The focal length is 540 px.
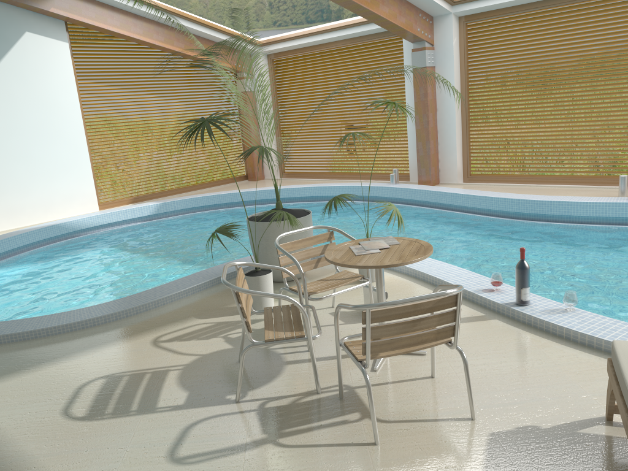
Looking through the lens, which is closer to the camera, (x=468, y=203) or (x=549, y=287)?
(x=549, y=287)

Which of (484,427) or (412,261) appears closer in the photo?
(484,427)

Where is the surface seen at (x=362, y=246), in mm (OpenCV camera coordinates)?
(325, 72, 3630)

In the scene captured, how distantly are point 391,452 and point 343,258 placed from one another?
3.98 ft

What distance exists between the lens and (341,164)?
12686 millimetres

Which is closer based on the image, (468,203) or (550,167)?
(468,203)

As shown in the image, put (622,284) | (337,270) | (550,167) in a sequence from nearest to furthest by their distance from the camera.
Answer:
1. (337,270)
2. (622,284)
3. (550,167)

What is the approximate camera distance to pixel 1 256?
8748mm

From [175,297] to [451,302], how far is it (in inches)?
123

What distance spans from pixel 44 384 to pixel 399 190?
753 centimetres

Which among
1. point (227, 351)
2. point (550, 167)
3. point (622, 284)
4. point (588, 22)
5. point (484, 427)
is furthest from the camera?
point (550, 167)

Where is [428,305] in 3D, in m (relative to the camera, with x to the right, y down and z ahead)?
(0.57, 0.35, 2.71)

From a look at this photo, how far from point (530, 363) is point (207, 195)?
29.3 ft

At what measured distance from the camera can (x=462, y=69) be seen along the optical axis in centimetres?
996

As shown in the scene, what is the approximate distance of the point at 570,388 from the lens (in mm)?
3045

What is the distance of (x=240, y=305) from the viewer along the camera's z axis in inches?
123

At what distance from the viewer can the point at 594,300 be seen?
4.91 meters

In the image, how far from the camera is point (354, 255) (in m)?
3.47

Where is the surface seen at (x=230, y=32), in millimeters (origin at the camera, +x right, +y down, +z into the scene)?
(-1864, -4527, 12110)

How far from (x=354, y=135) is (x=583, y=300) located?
256 centimetres

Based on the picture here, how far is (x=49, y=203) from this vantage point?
10303 millimetres

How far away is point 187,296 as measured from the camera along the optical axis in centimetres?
525

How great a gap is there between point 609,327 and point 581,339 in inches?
8.6
